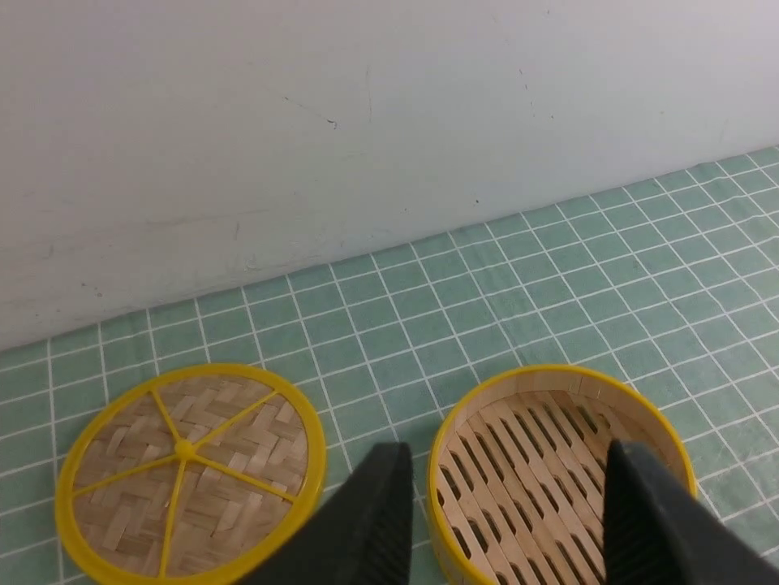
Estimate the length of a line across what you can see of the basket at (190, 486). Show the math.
True size: about 22.5 cm
Edge pixels: (60, 474), (322, 474)
Size in the image = 322 - 60 = 262 px
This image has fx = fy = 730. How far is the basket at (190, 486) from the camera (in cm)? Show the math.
Distance from the camera = focal length * true size / size in the image = 730 * 22.5 / 262 = 62.7 cm
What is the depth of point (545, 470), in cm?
65.1
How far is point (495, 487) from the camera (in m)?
0.640
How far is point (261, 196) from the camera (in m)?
0.743
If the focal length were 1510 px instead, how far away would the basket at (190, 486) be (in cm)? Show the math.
Distance from the camera = focal length * true size / size in the image = 1510 * 22.5 / 262 = 129.7 cm
